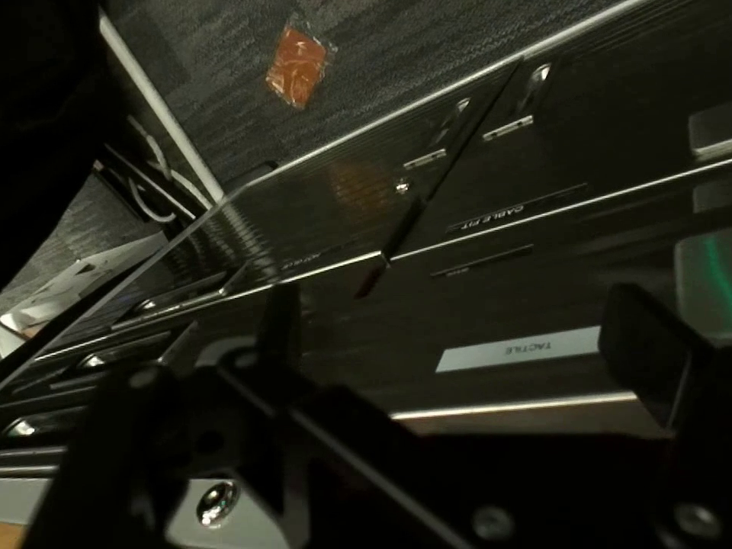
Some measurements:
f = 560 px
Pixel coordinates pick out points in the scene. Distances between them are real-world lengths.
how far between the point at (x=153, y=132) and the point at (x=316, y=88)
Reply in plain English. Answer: Straight line: 40.9 cm.
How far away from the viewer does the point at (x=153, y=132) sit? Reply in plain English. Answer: It's about 122.9 cm away.
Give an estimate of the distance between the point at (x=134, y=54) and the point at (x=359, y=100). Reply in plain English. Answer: Approximately 50.4 cm.
